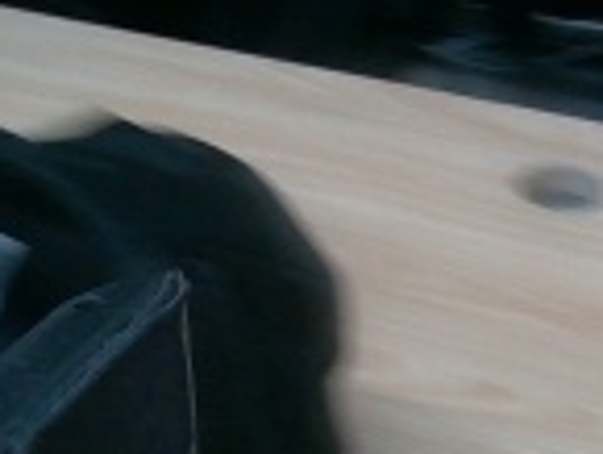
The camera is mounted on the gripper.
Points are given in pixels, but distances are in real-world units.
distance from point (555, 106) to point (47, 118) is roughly 58in
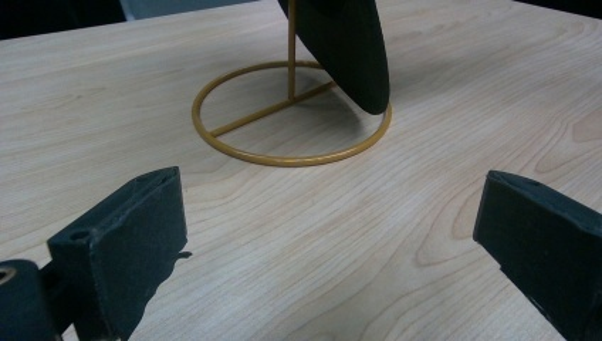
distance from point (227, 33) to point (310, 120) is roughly 9in
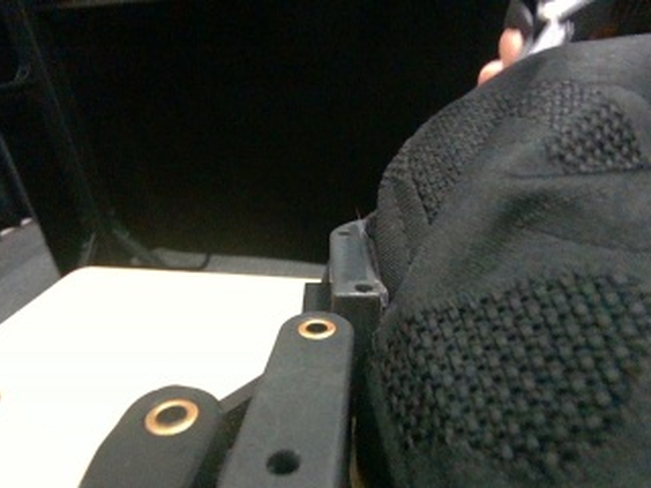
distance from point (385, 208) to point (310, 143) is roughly 37in
